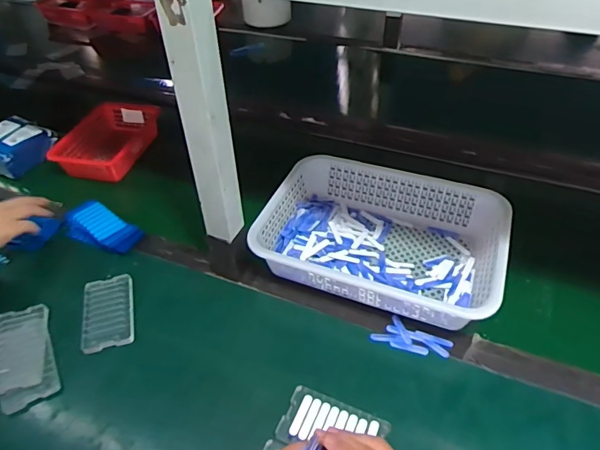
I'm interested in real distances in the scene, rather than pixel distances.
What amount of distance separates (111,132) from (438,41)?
1.737 metres

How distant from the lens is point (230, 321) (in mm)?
673

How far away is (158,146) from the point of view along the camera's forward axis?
3.289 feet

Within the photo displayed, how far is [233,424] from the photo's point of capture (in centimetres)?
56.7

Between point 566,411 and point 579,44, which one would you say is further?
point 579,44

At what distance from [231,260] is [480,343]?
1.210ft

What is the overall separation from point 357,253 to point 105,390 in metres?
0.413

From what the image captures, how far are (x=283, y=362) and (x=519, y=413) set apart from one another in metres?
0.303

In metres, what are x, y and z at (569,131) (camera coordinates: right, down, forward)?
(1.315, -0.458, 2.208)

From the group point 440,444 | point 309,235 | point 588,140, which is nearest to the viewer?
point 440,444

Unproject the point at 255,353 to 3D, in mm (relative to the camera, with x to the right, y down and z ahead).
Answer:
(-64, 184, 645)

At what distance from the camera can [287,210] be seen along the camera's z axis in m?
0.761

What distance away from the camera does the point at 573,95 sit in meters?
2.138

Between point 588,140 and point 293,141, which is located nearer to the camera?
point 293,141

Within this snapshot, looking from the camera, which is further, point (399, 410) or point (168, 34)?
point (399, 410)

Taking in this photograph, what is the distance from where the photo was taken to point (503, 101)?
7.168 feet

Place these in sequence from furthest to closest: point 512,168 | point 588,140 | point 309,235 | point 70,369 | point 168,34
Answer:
point 588,140, point 512,168, point 309,235, point 70,369, point 168,34

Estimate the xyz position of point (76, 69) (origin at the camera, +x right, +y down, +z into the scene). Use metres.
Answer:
(-0.650, -0.453, 1.301)

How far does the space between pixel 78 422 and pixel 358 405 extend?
0.349 metres

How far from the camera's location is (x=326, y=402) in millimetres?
556

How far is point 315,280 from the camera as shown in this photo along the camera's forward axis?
26.32 inches

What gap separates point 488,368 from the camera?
59.6 centimetres

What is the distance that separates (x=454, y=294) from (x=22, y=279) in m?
0.678
